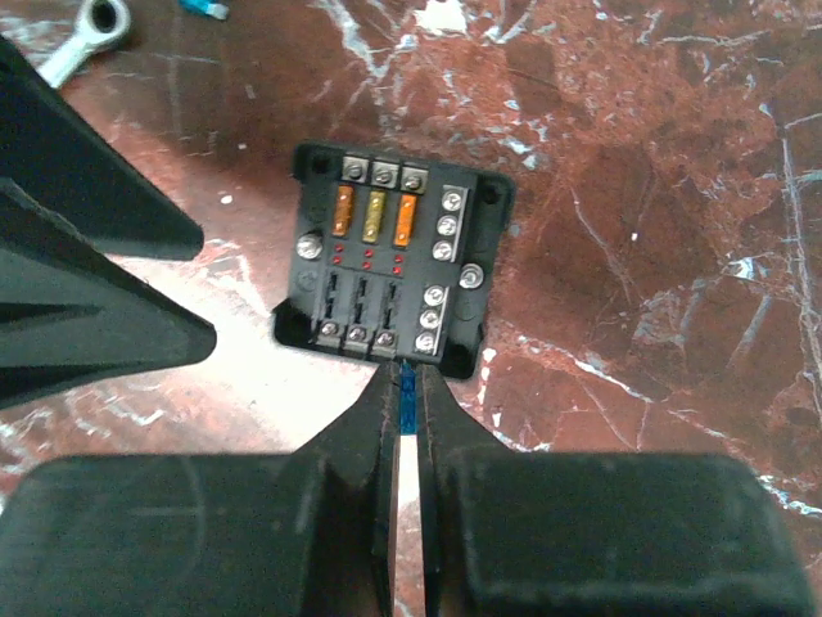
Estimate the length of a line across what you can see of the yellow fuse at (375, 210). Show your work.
True size ~ 2.0 cm
Endpoints: (369, 242), (379, 191)
Size in the image = sqrt((379 - 369)**2 + (242 - 191)**2) = 52 px
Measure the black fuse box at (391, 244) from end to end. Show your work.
True size ~ 8.5 cm
Endpoints: (369, 360), (408, 156)
Size in the image = sqrt((408 - 369)**2 + (360 - 156)**2) = 208 px
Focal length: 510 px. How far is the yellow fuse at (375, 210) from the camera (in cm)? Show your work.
Distance = focal length * true size / size in the image = 510 * 2.0 / 52 = 19.6 cm
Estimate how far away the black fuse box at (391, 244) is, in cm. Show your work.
Distance = focal length * true size / size in the image = 510 * 8.5 / 208 = 20.8 cm
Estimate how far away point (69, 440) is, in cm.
25.7
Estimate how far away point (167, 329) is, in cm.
13.8
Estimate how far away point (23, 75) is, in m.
0.13
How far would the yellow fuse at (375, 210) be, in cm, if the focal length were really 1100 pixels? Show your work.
Distance = focal length * true size / size in the image = 1100 * 2.0 / 52 = 42.3 cm
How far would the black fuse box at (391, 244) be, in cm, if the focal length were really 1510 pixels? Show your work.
Distance = focal length * true size / size in the image = 1510 * 8.5 / 208 = 61.7 cm
